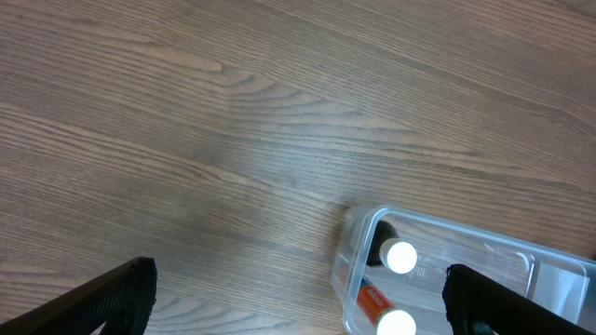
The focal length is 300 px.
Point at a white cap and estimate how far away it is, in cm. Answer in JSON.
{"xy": [398, 254], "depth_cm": 28.0}
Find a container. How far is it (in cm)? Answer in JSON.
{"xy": [549, 274], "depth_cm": 41.1}
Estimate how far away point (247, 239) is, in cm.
37.0
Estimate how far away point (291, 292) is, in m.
0.379
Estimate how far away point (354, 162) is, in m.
0.394
